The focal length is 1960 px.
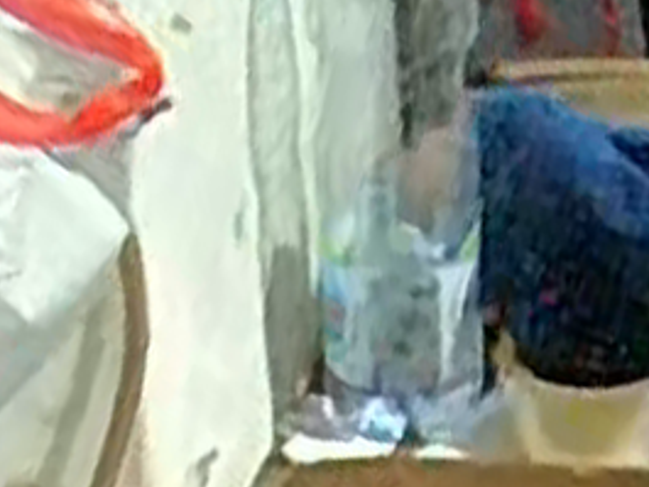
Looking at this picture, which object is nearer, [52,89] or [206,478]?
[52,89]

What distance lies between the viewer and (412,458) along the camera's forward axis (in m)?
1.019

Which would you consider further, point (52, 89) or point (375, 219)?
point (375, 219)

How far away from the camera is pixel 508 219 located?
3.413 ft

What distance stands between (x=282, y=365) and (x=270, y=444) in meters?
0.045

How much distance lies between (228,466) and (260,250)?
0.118 meters

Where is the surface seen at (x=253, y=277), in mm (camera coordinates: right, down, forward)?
(-37, 18, 1030)

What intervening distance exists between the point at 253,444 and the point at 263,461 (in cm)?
1.3

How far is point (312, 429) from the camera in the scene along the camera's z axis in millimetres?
1078

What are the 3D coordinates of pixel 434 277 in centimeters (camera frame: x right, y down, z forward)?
(5.8, 1.8, 103.4)

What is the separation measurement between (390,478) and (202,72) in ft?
0.782

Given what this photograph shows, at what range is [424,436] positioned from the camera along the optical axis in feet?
3.432

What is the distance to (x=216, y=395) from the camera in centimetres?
98.9

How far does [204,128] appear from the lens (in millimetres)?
936

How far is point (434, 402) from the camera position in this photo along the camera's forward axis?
1.055 meters

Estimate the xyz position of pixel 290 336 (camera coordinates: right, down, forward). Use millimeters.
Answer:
(-18, 51, 1075)

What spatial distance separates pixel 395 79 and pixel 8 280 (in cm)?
53.7

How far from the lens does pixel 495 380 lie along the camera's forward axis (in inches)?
41.85

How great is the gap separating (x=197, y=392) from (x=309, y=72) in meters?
0.187

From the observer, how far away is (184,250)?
3.117 feet
